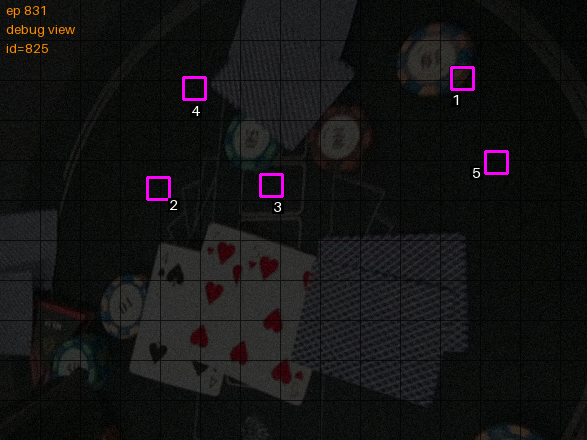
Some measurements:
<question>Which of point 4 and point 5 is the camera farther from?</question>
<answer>point 4</answer>
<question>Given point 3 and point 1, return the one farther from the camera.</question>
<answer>point 3</answer>
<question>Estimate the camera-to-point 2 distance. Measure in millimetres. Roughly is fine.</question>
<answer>around 385 millimetres</answer>
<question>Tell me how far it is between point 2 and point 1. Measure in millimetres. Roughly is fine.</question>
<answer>around 220 millimetres</answer>
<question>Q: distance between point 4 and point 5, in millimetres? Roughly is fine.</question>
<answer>around 217 millimetres</answer>
